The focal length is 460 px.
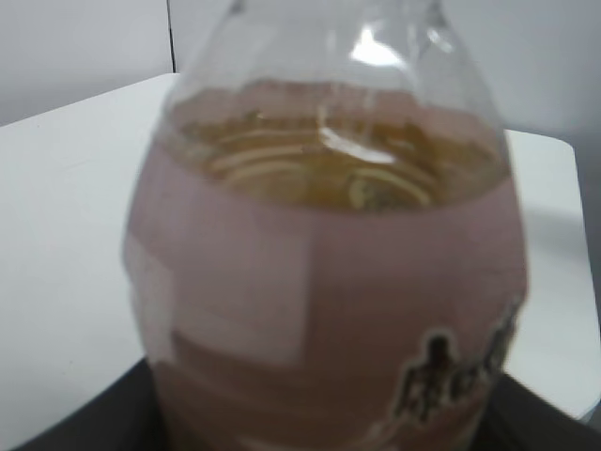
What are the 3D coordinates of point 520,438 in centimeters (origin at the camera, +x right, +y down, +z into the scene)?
(3.1, 3.2, 6.6)

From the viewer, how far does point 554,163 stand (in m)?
0.40

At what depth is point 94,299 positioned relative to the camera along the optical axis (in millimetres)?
241

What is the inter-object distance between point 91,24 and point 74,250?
12.95 inches

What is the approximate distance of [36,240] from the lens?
27.2cm

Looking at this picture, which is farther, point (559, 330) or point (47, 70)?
point (47, 70)

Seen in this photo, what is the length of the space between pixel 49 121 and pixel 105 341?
0.26 metres

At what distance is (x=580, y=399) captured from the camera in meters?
0.19

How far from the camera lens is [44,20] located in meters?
0.46

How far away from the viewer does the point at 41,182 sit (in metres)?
0.32

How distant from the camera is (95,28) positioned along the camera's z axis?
19.64 inches

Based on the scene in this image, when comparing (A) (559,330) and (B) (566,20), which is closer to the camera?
(A) (559,330)

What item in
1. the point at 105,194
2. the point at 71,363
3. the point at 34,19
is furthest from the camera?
the point at 34,19

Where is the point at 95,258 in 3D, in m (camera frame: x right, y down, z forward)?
(-0.120, 0.027, 0.267)

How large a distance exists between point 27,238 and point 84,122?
17.2 cm

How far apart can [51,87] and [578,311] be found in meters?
0.51

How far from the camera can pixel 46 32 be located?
46.8 centimetres
